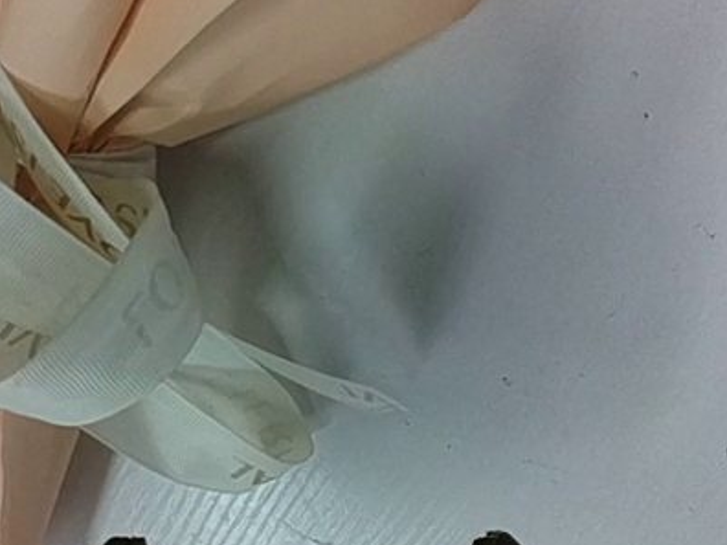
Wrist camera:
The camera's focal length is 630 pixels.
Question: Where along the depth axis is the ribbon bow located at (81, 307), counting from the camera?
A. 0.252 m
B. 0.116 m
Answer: B

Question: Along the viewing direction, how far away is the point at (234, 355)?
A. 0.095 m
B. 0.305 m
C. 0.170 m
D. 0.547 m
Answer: C

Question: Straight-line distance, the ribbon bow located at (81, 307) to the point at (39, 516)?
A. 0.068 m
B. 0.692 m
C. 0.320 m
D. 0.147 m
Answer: A

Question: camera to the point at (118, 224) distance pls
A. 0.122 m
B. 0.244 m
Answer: A

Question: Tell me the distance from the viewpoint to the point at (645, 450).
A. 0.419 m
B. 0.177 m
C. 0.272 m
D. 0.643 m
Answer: B

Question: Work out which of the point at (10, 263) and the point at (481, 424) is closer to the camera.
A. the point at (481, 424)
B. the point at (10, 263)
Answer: B

